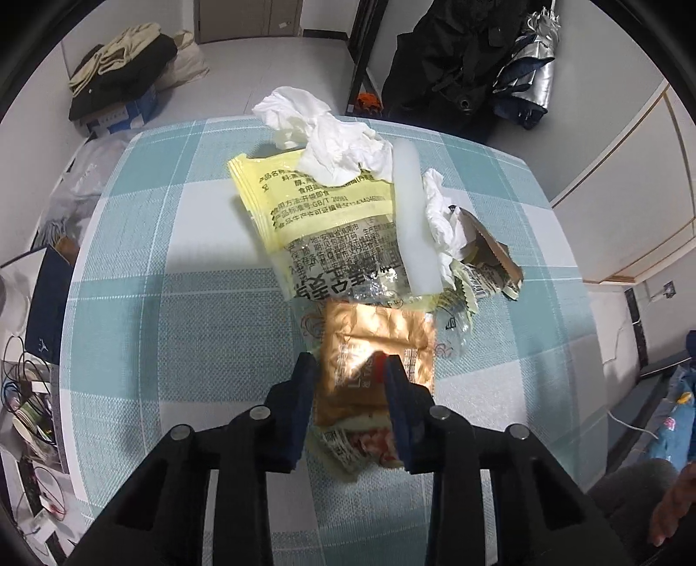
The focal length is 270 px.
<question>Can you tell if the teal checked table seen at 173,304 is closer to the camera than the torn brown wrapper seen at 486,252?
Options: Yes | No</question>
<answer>Yes</answer>
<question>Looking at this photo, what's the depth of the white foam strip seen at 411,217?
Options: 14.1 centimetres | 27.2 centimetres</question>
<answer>14.1 centimetres</answer>
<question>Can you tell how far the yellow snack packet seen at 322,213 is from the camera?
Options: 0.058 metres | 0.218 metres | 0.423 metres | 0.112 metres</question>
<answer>0.112 metres</answer>
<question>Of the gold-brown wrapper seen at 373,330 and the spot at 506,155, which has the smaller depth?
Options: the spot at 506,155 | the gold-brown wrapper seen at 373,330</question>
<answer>the gold-brown wrapper seen at 373,330</answer>
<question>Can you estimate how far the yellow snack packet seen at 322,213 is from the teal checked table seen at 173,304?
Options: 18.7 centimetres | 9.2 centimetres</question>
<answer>9.2 centimetres</answer>
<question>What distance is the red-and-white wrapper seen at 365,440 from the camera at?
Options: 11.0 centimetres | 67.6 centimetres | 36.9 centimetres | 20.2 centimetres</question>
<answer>11.0 centimetres</answer>
